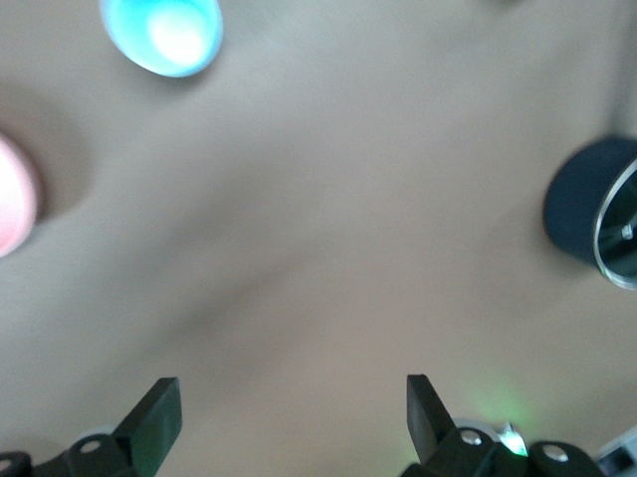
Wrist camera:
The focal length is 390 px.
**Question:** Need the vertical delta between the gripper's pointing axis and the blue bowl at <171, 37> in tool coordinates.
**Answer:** Up: 8.8 in

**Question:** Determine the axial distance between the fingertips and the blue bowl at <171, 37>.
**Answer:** 8.4 in

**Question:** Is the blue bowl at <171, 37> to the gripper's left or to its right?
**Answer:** Left

